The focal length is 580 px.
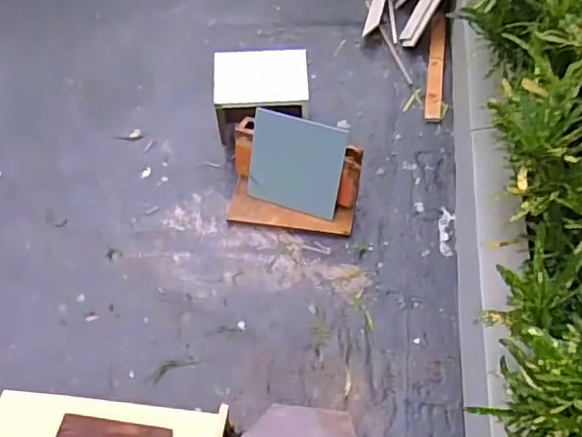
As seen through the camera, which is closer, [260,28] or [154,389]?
[154,389]

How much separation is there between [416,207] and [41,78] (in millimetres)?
1553

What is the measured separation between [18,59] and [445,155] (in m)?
1.792

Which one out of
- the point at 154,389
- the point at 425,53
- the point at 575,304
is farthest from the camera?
the point at 425,53

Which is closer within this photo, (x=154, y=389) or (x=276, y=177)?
(x=154, y=389)

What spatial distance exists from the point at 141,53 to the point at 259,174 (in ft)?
2.971

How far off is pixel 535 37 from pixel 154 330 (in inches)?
49.18

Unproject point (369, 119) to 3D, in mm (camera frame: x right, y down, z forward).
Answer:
(284, -356, 2067)

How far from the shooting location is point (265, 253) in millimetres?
1748

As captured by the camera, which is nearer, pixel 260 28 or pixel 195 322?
pixel 195 322

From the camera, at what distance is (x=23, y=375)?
153.5 cm

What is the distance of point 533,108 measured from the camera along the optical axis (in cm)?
114.0

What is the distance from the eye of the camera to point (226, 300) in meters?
1.661

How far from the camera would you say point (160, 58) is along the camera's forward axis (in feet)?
7.441

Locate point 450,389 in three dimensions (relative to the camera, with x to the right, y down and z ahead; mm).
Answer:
(408, 437, 1469)

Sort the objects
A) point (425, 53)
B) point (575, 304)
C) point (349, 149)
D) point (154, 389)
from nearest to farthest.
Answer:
1. point (575, 304)
2. point (154, 389)
3. point (349, 149)
4. point (425, 53)

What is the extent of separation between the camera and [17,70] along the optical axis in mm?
2357

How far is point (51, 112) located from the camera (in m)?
2.110

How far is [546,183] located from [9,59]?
87.23 inches

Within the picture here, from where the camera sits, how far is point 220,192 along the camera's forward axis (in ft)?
6.168

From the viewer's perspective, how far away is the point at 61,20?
2569 millimetres

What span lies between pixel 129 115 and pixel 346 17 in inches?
41.03

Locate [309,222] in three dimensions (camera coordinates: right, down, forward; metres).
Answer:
(0.058, 0.014, 1.789)
